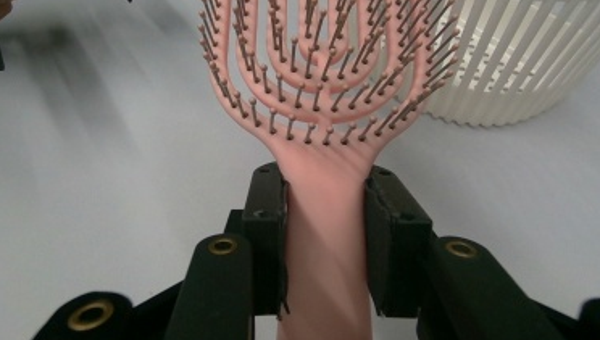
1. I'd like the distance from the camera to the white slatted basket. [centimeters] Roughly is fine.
17cm or so.
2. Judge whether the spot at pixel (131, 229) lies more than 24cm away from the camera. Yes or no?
no
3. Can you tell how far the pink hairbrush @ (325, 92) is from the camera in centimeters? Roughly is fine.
8cm from the camera.
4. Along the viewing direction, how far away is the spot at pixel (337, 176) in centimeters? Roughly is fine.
The depth is 9cm.
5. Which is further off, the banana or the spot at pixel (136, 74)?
This photo doesn't show any banana.
